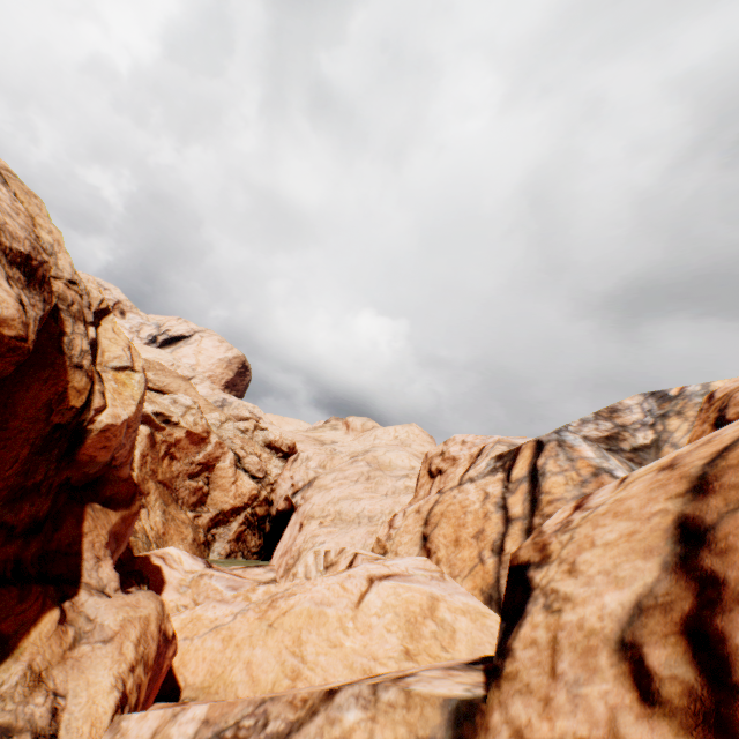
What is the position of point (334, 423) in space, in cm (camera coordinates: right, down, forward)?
(-561, 856, 5888)

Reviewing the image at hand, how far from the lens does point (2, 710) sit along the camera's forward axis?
18.3 feet

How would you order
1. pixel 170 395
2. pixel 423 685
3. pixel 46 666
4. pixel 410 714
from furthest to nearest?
pixel 170 395, pixel 46 666, pixel 423 685, pixel 410 714

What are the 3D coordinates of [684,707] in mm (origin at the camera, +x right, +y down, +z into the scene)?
(2433, 2612, 2857)

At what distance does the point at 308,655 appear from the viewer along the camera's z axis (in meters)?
10.0

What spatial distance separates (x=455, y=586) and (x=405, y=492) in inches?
420

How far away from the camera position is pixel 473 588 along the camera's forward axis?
11773 millimetres

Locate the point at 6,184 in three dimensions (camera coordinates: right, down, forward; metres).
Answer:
(-9.28, -4.74, 9.45)

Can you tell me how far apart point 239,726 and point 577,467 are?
34.8 ft

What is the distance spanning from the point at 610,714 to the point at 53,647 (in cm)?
898

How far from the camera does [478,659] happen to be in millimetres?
6570

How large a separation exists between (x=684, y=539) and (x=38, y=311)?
10.7 metres

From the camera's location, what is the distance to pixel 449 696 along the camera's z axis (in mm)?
4707

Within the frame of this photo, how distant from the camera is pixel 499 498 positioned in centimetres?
1362

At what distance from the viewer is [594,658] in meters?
3.75

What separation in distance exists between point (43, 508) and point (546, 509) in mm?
13247

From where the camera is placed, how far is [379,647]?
32.7ft

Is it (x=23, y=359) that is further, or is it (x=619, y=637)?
(x=23, y=359)

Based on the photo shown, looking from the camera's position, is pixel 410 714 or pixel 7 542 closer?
pixel 410 714

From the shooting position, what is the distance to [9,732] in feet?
17.8

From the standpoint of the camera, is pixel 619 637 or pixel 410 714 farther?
pixel 410 714

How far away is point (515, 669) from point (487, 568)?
7.99 meters

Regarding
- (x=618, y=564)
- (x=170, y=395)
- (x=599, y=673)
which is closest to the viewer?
(x=599, y=673)
